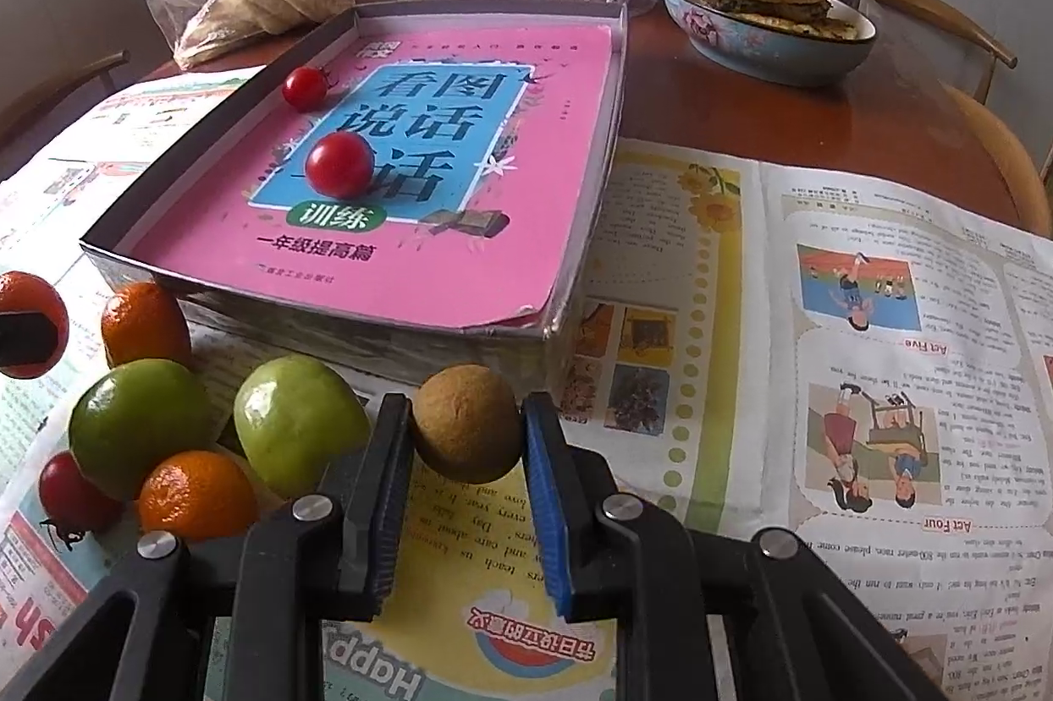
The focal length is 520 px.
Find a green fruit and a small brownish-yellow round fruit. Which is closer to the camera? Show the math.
Green fruit: pixel (299, 413), depth ~ 12.9 cm
Small brownish-yellow round fruit: pixel (468, 424), depth ~ 10.7 cm
Comparison: 10.7 < 12.9
Answer: small brownish-yellow round fruit
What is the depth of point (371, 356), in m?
0.165
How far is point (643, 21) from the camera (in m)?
0.403
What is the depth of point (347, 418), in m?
0.133
